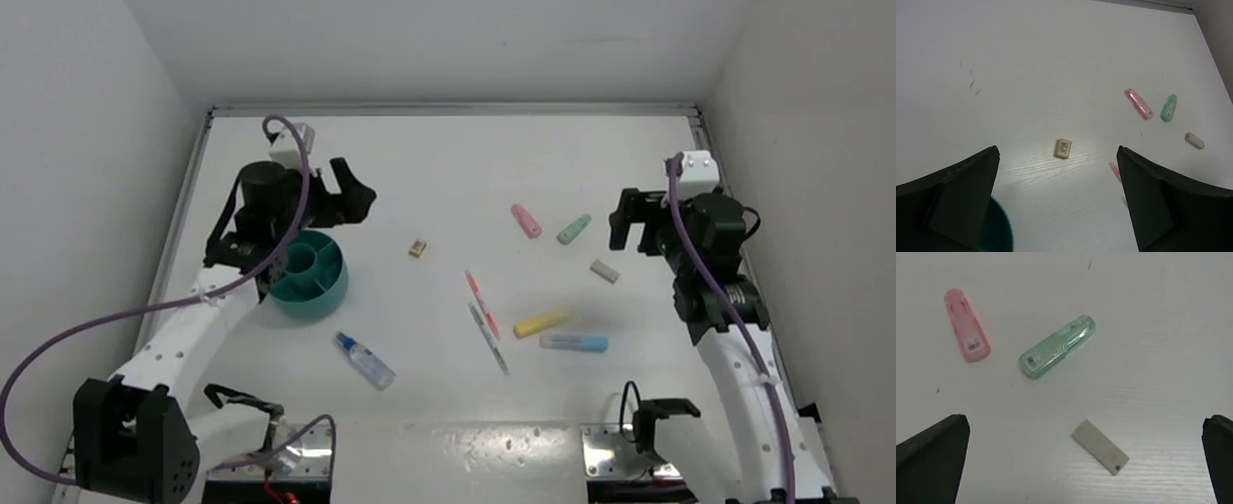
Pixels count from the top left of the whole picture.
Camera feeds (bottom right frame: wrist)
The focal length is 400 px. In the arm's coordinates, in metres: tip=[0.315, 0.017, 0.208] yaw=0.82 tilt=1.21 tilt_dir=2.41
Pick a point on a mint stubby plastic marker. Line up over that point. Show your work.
Mint stubby plastic marker: pixel (1057, 347)
Spot straight below the gripper: (1101, 474)
Gap right in the picture ≈ -0.039 m
Gap up in the picture ≈ 0.120 m
Picture right, in the arm's axes = (cos(yaw), sin(yaw)) = (cos(0.82), sin(0.82)) = (0.682, 0.731)
Picture up, in the arm's axes = (-sin(yaw), cos(yaw)) = (-0.731, 0.682)
Move = gap right × picture right + gap up × picture up = -0.039 × (0.682, 0.731) + 0.120 × (-0.731, 0.682) = (-0.114, 0.053) m
Goal = tip + move = (0.315, 0.017) + (-0.114, 0.053) = (0.201, 0.070) m
Length of the move = √((-0.114)² + 0.053²) = 0.126 m
Lined up before the move (within 0.02 m)? 0.126 ≥ 0.02, so no
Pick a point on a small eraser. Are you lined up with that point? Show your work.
Small eraser: pixel (1100, 448)
Spot straight below the gripper: (1101, 474)
Gap right in the picture ≈ -0.001 m
Gap up in the picture ≈ 0.023 m
Picture right, in the arm's axes = (cos(yaw), sin(yaw)) = (cos(0.82), sin(0.82)) = (0.682, 0.731)
Picture up, in the arm's axes = (-sin(yaw), cos(yaw)) = (-0.731, 0.682)
Move = gap right × picture right + gap up × picture up = -0.001 × (0.682, 0.731) + 0.023 × (-0.731, 0.682) = (-0.017, 0.015) m
Goal = tip + move = (0.315, 0.017) + (-0.017, 0.015) = (0.298, 0.032) m
Length of the move = √((-0.017)² + 0.015²) = 0.023 m
Lined up (within 0.02 m)? 0.023 ≥ 0.02, so no
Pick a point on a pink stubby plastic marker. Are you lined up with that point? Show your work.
Pink stubby plastic marker: pixel (967, 324)
Spot straight below the gripper: (1101, 474)
Gap right in the picture ≈ -0.132 m
Gap up in the picture ≈ 0.147 m
Picture right, in the arm's axes = (cos(yaw), sin(yaw)) = (cos(0.82), sin(0.82)) = (0.682, 0.731)
Picture up, in the arm's axes = (-sin(yaw), cos(yaw)) = (-0.731, 0.682)
Move = gap right × picture right + gap up × picture up = -0.132 × (0.682, 0.731) + 0.147 × (-0.731, 0.682) = (-0.197, 0.004) m
Goal = tip + move = (0.315, 0.017) + (-0.197, 0.004) = (0.118, 0.021) m
Length of the move = √((-0.197)² + 0.004²) = 0.197 m
Lined up (within 0.02 m)? 0.197 ≥ 0.02, so no
